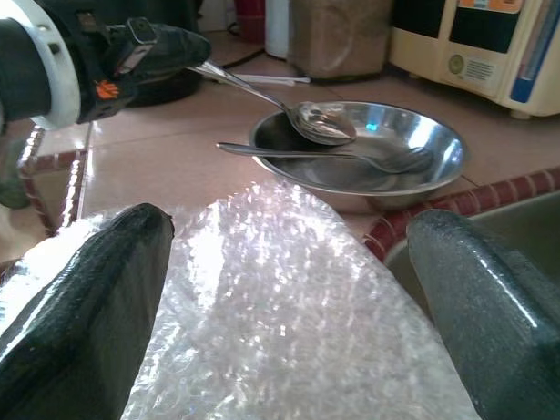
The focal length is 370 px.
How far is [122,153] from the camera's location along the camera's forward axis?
13.37 inches

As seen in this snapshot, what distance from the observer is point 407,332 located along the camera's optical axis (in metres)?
0.131

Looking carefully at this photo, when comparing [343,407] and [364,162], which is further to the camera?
[364,162]

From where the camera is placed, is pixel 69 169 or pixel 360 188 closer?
pixel 360 188

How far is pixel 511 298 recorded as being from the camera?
63 mm

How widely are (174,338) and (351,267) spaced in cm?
7.7

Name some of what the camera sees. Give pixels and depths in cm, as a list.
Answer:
- fork (351, 156): 31.8 cm
- spoon (321, 119): 33.3 cm

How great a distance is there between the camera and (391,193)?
0.230 meters

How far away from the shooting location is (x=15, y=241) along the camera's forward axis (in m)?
0.412

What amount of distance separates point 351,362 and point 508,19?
0.350 m

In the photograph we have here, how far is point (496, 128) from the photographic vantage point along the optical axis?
1.188 feet

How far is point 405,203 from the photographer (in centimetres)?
24.3

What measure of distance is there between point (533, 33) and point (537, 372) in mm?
356

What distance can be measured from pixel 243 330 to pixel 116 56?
0.162 meters

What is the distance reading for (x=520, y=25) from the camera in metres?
0.317

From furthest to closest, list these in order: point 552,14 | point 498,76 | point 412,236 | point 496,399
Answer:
point 498,76
point 552,14
point 412,236
point 496,399

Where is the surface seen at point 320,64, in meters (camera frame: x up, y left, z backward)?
(0.185, -0.051, -0.458)

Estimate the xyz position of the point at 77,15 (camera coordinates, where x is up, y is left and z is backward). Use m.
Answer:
(0.102, 0.106, -0.187)
